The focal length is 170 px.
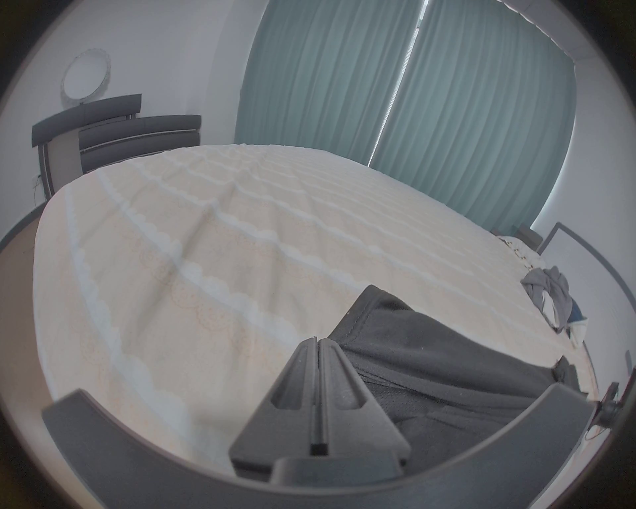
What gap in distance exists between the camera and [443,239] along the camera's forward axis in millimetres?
346

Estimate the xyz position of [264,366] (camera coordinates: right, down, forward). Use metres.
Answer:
(-0.029, 0.061, 0.082)

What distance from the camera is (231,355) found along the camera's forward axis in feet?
0.261

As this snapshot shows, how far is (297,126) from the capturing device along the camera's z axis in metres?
1.427

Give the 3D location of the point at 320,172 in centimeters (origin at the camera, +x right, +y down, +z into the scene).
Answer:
(0.9, -24.1, 47.4)

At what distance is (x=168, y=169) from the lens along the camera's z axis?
0.233 metres

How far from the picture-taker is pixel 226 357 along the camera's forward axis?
7.8 cm

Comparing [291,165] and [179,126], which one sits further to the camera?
[179,126]

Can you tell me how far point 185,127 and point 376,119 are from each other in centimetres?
178.2

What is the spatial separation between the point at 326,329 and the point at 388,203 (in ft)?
1.335

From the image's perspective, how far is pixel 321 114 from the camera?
4.239 ft

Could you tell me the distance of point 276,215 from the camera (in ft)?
0.670

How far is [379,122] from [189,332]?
168.4cm

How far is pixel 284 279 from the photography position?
5.24 inches

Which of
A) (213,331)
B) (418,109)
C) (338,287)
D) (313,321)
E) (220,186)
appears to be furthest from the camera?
(418,109)

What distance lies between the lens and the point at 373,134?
1.232 m

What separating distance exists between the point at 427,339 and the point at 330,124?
172.9cm

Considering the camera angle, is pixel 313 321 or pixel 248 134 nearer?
pixel 313 321

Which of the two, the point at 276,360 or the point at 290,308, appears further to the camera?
the point at 290,308

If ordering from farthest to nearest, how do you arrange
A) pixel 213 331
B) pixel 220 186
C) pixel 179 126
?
pixel 179 126 → pixel 220 186 → pixel 213 331

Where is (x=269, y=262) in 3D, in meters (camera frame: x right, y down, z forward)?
(-0.040, 0.007, 0.142)

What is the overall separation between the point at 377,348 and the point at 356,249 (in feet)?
0.394

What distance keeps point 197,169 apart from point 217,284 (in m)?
0.279
